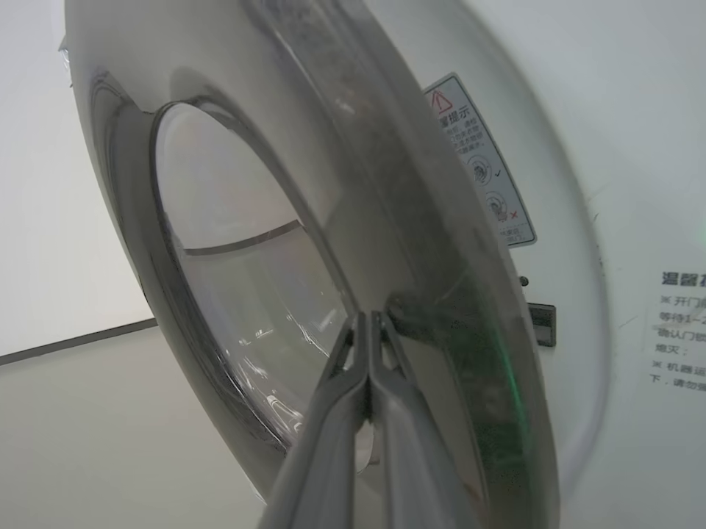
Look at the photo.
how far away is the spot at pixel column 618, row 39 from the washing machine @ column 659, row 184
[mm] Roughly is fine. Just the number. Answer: 44
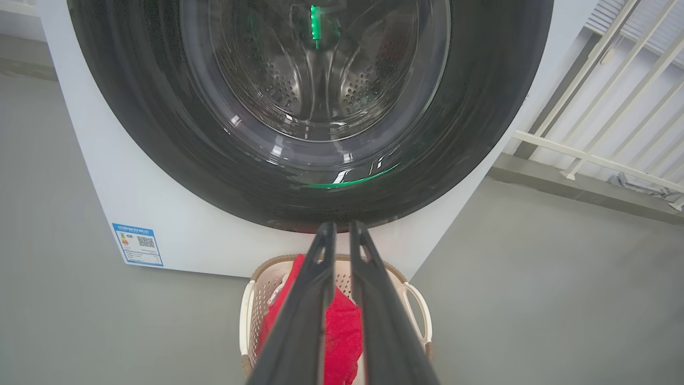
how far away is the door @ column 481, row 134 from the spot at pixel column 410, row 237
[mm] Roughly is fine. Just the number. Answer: 238
